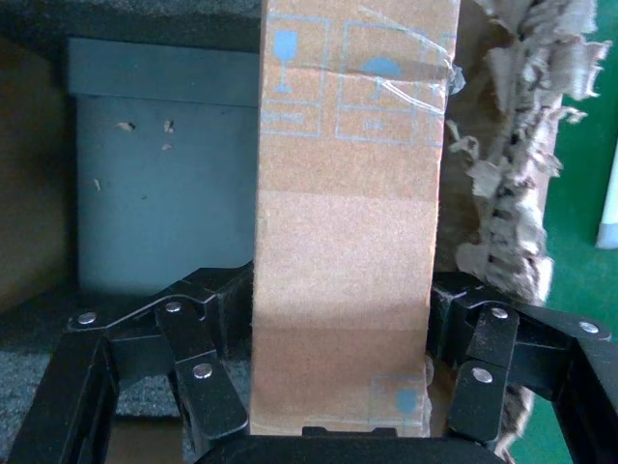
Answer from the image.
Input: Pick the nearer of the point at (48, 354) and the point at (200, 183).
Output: point at (48, 354)
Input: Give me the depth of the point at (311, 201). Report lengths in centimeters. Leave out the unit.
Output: 11.7
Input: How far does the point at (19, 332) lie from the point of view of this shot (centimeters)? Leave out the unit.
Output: 29.7
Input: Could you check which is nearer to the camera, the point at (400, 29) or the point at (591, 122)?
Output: point at (400, 29)
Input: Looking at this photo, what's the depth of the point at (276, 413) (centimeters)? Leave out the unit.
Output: 12.1
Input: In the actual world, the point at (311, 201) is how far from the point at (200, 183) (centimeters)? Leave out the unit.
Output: 25.5
